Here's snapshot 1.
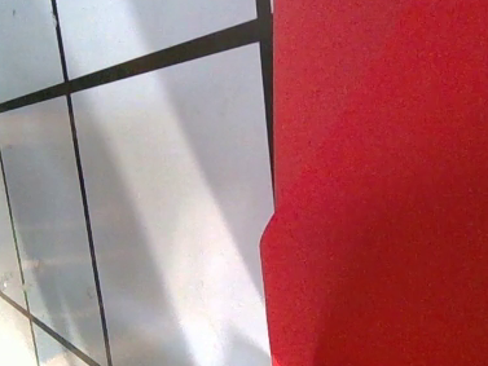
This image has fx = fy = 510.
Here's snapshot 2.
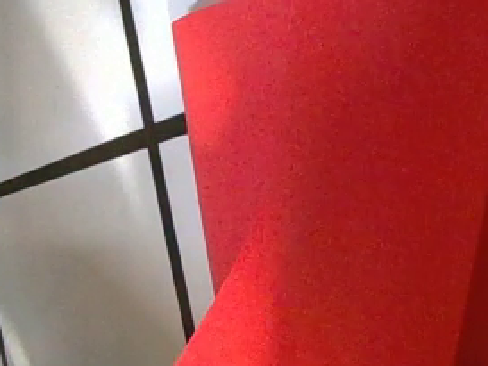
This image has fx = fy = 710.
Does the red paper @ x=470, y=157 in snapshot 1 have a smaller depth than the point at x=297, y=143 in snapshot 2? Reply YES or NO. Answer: YES
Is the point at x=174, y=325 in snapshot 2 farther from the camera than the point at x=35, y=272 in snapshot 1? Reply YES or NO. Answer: NO
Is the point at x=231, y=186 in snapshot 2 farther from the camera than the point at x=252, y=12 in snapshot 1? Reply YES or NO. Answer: YES
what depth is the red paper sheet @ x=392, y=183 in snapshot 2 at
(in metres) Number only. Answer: 0.086
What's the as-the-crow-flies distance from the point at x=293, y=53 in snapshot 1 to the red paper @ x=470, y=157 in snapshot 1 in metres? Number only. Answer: 0.035
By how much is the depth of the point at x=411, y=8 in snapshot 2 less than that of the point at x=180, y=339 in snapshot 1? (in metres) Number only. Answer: 0.053
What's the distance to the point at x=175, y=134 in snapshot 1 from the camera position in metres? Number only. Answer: 0.122
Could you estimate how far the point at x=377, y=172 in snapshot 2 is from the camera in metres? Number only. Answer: 0.088
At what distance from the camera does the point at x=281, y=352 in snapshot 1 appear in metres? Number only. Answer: 0.096
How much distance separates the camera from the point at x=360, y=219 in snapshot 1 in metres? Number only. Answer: 0.076
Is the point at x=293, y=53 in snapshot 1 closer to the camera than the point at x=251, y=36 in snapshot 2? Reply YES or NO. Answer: YES
